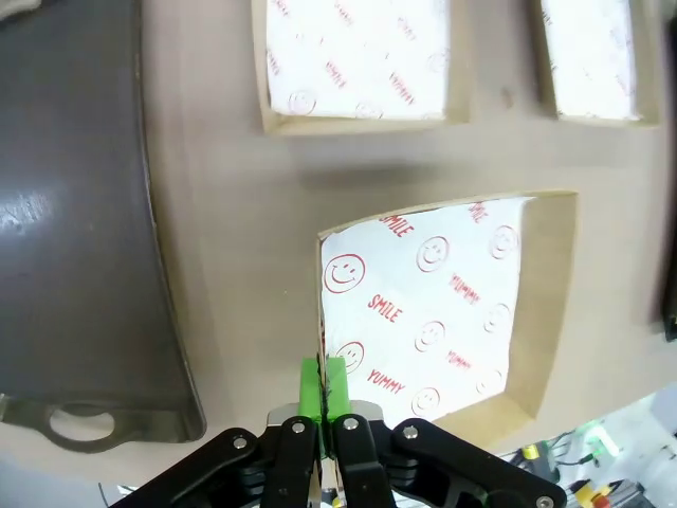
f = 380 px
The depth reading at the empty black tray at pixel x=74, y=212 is 238 mm.
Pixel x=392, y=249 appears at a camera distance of 148 mm.
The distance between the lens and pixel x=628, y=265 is 308 mm.
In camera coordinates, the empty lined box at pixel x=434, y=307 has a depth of 166 mm.
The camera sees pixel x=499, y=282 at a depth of 182 mm.
